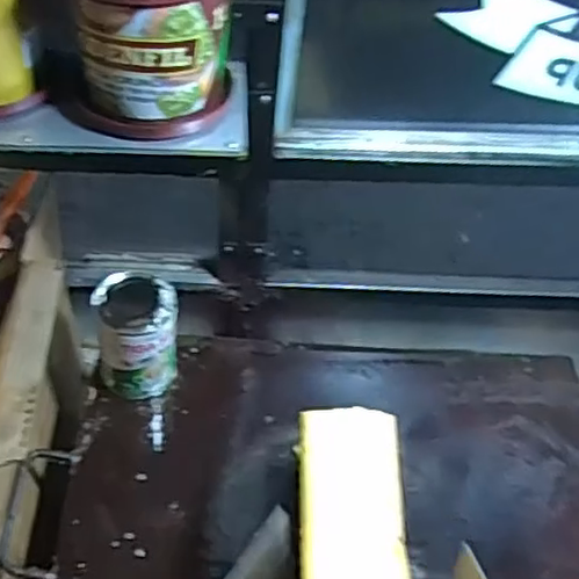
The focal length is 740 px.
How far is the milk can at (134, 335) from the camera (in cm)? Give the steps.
Edge pixels: (133, 272), (133, 399)
Physical size ≈ 12.0 cm
Size in pixels = 399 - 272 = 127 px
Distance from the camera = focal length · physical size / size in pixels = 740 · 12.0 / 127 = 69.9 cm
